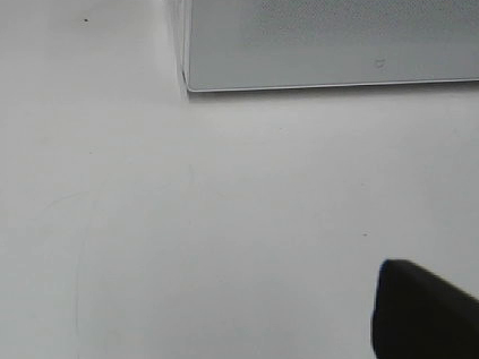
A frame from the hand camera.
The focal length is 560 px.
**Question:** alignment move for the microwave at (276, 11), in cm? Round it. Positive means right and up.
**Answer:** [11, 4]

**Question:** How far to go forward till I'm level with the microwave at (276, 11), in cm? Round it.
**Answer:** 40

